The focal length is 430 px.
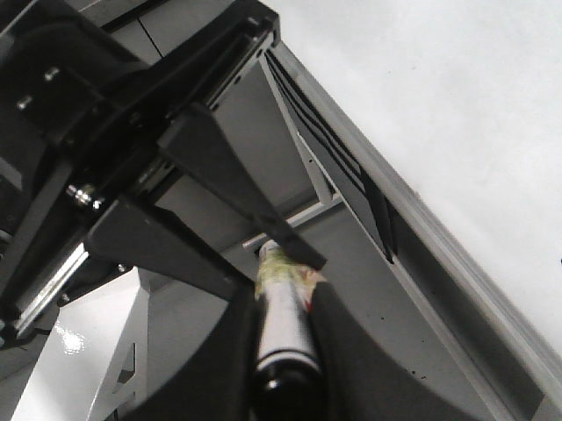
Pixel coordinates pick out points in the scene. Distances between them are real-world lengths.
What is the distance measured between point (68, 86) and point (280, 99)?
0.882m

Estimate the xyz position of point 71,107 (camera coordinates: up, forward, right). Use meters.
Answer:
(0.031, 0.141, -0.069)

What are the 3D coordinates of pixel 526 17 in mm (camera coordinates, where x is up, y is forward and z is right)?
(92, 216, 120)

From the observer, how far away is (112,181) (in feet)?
0.509

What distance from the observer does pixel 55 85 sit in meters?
0.142

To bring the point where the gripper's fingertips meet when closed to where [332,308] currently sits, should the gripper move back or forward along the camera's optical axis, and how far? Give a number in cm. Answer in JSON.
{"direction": "back", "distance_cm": 2.1}

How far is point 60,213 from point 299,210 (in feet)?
4.101

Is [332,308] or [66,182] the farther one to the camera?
[66,182]

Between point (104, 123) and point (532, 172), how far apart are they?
20.2cm

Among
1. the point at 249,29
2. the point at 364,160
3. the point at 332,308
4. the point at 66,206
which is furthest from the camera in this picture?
the point at 364,160

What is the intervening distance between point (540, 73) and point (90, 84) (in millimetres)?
204

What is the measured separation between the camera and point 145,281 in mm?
521

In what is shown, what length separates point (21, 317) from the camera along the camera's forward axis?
0.527ft

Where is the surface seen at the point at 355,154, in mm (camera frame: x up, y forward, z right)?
(39, 357, 59)

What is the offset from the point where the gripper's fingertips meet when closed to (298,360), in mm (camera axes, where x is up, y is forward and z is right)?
(2, -36, 2)

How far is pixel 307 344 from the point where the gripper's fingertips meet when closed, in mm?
32

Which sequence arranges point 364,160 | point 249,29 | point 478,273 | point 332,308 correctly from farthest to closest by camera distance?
1. point 364,160
2. point 478,273
3. point 249,29
4. point 332,308

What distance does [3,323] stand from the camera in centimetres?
15.7

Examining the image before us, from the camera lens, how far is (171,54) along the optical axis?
0.157 metres

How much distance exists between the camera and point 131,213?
0.499 ft

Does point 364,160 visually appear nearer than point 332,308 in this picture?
No

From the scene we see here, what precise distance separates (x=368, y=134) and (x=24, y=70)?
25.5cm

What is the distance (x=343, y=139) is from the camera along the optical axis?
37.3 cm

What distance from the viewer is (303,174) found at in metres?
1.305

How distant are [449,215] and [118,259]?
0.668ft

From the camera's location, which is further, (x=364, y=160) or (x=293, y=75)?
(x=293, y=75)

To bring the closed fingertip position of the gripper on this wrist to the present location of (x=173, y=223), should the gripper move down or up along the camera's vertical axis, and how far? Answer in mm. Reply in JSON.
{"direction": "up", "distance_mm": 24}
